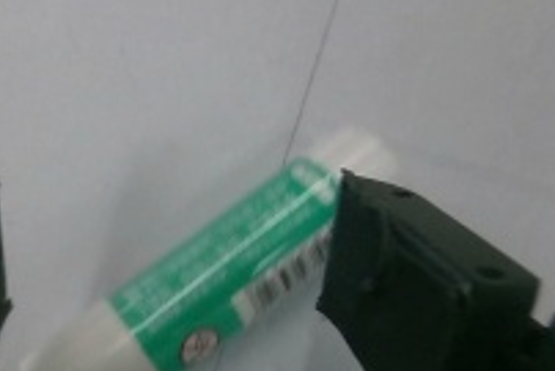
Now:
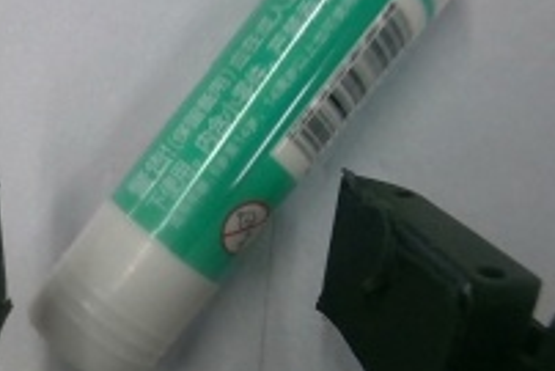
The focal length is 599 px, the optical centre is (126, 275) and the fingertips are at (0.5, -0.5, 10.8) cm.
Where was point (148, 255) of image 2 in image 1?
[124, 346]
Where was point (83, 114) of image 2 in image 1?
[101, 232]
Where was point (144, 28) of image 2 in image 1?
[162, 185]
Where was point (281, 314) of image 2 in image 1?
out of view
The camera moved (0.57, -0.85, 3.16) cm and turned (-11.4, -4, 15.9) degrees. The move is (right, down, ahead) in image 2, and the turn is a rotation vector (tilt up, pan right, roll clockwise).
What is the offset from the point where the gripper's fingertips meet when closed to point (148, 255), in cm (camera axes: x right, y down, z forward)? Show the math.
Same point in image 1: (124, 346)
Lens distortion: small
Without the rotation = (124, 346) rotated by (11.4, 4, -15.9) degrees = (168, 220)
Shift in y = 220 - 255 = -35 px
Pixels from centre = 220 - 275 = -55 px
Depth = (focal length * move down - pixels from centre * move ahead) / shift = (599 * (-0.85) - (-55) * 3.16) / (-35) = (-509.15 - (-173.8)) / (-35) = -335.35 / (-35) = 9.6 cm
Right of the camera = (x - centre x) * depth / focal length = (148 - 126) * 9.6 / 599 = 0.4 cm
Down from the camera = (y - centre y) * depth / focal length = (255 - 275) * 9.6 / 599 = -0.3 cm
From the fingertips = (right, down, depth) - fingertips = (0.4, -0.3, 9.6) - (0.5, -0.5, 10.8) = (-0.1, 0.2, -1.2) cm
Would the fingertips close on that exact spot? yes
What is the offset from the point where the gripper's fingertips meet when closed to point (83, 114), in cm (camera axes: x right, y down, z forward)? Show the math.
Same point in image 1: (101, 232)
Lens distortion: small
Without the rotation = (101, 232) rotated by (11.4, 4, -15.9) degrees = (114, 114)
Shift in x = 114 - 83 = 31 px
Pixels from centre = 114 - 126 = -12 px
Depth = (focal length * move right - pixels from centre * move ahead) / shift = (599 * 0.57 - (-12) * 3.16) / 31 = (341.43 - (-37.92)) / 31 = 379.35 / 31 = 12.2 cm
Right of the camera = (x - centre x) * depth / focal length = (83 - 126) * 12.2 / 599 = -0.9 cm
Down from the camera = (y - centre y) * depth / focal length = (114 - 275) * 12.2 / 599 = -3.3 cm
From the fingertips = (right, down, depth) - fingertips = (-0.9, -3.3, 12.2) - (0.5, -0.5, 10.8) = (-1.4, -2.8, 1.4) cm
Would the fingertips close on that exact spot? no
